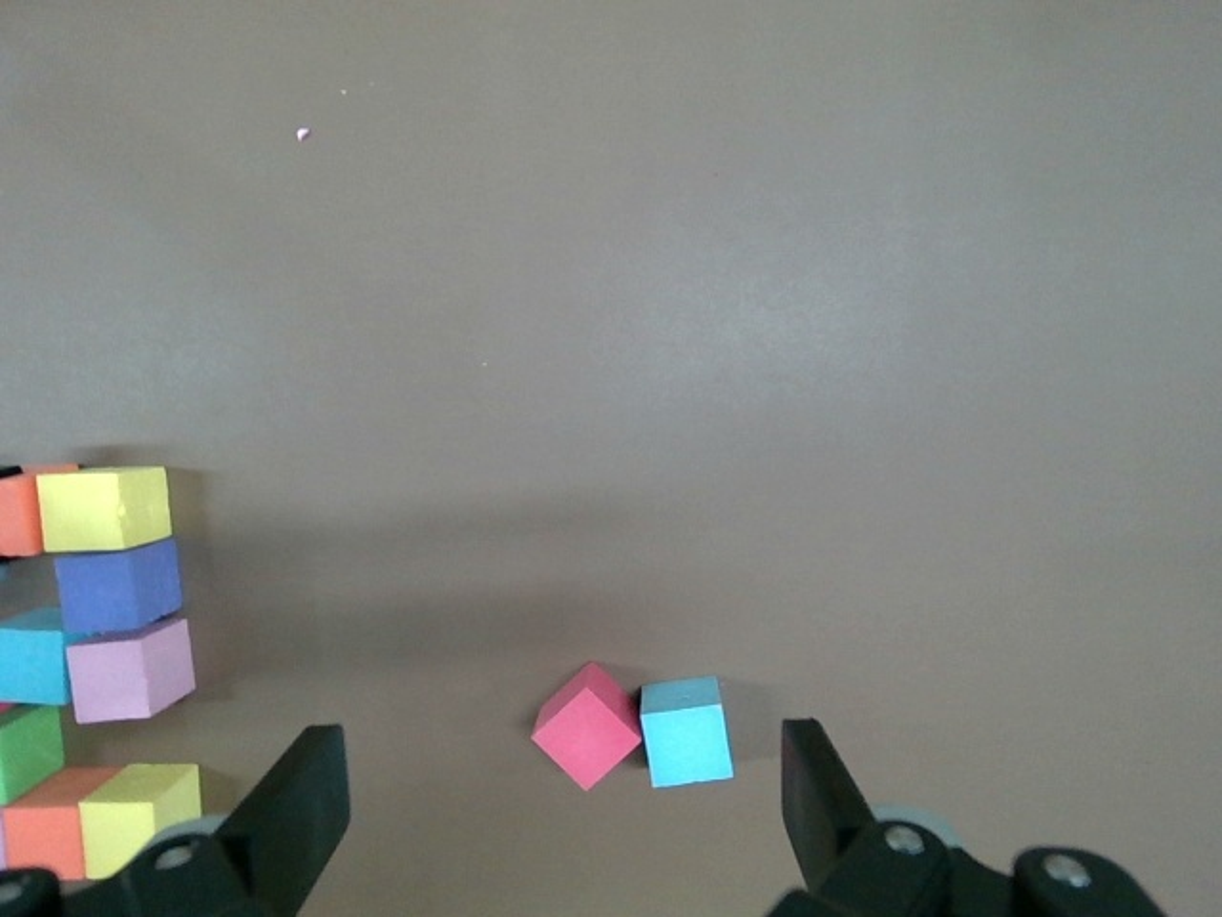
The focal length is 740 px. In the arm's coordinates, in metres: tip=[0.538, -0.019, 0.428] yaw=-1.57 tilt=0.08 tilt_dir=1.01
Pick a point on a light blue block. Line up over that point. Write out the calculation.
Light blue block: pixel (684, 730)
Going straight down, the gripper lands at: (631, 495)
Offset right in the picture ≈ 0.039 m
Offset up in the picture ≈ -0.171 m
Picture right, in the arm's axes = (cos(yaw), sin(yaw)) = (cos(-1.57), sin(-1.57)) = (0.001, -1.000)
Picture up, in the arm's axes = (-sin(yaw), cos(yaw)) = (1.000, 0.001)
Move = offset right · picture right + offset up · picture up = 0.039 · (0.001, -1.000) + (-0.171) · (1.000, 0.001) = (-0.171, -0.039) m
Goal = tip + move = (0.538, -0.019) + (-0.171, -0.039) = (0.367, -0.058) m
Distance to move = √((-0.171)² + (-0.039)²) = 0.175 m
Lined up already (within 0.02 m)? 0.175 ≥ 0.02, so no
